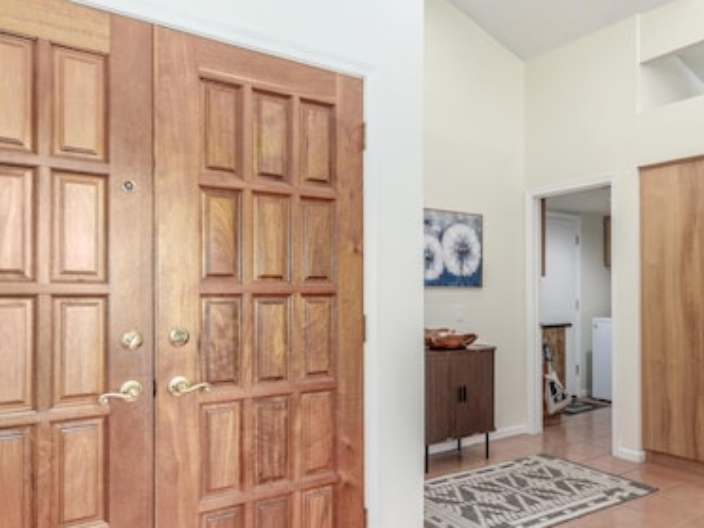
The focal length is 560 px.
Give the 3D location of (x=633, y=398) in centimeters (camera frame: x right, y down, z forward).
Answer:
(213, 101, 408)

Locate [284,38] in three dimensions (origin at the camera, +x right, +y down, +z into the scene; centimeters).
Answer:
(-24, -81, 204)

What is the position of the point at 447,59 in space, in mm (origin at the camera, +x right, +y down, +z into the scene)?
(776, -1636, 4448)

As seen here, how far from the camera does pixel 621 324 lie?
13.6 feet

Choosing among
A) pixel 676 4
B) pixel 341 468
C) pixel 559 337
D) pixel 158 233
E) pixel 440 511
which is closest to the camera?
pixel 158 233

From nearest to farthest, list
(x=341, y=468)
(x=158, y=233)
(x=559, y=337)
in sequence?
(x=158, y=233)
(x=341, y=468)
(x=559, y=337)

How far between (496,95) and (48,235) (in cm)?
398

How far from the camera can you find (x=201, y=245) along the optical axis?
6.21 feet

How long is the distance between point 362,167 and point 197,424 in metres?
1.12

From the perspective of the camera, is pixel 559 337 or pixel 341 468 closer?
pixel 341 468

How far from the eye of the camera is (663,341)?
3893mm

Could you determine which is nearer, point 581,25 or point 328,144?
point 328,144

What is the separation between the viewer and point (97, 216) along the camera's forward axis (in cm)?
174

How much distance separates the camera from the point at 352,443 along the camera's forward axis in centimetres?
217

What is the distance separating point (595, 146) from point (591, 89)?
1.52ft

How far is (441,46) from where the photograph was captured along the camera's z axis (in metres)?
4.42

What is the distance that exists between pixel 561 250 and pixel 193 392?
5207 mm

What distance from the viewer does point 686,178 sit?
149 inches

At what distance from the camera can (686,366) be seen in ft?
12.3

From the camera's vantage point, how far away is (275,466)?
6.61 ft

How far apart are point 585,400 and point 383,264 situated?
16.0 ft

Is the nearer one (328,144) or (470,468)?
(328,144)

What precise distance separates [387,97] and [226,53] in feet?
2.19
